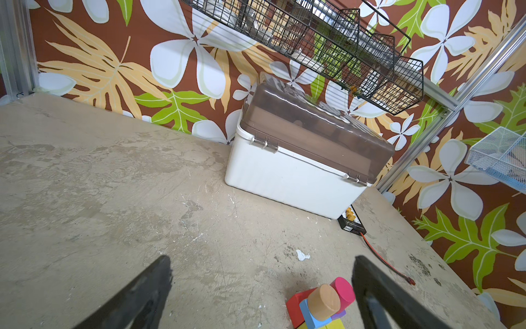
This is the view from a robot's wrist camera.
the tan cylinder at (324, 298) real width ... 4cm.
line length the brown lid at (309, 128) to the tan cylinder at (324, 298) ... 25cm.
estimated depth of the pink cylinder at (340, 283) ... 25cm.
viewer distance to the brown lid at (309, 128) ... 35cm.
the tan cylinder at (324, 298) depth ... 22cm.
